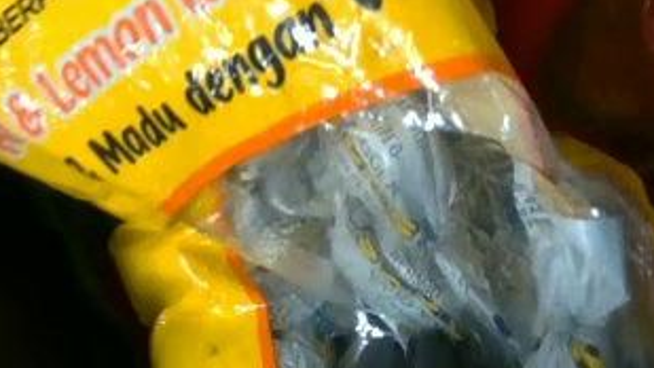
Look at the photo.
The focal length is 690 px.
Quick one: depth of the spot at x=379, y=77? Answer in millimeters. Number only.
79
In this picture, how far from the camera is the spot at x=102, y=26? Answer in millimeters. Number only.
83
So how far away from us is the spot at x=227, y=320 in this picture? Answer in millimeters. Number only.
93
